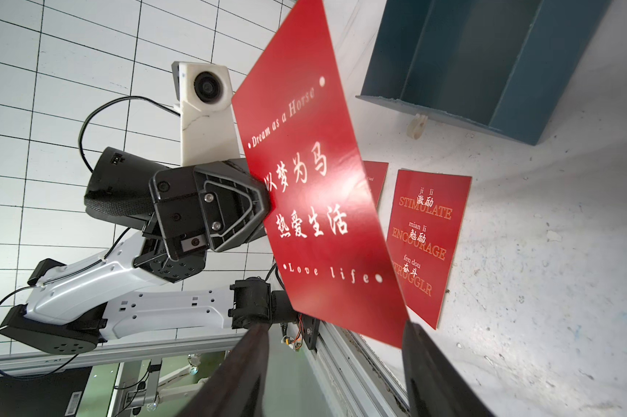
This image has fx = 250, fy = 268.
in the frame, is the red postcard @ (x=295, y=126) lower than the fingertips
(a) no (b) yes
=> a
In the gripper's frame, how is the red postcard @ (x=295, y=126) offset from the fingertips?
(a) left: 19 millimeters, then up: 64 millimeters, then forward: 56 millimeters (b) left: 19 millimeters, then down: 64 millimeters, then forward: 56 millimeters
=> a
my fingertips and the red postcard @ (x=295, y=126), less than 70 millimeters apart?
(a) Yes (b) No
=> b
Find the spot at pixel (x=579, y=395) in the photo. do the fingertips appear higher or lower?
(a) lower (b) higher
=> b
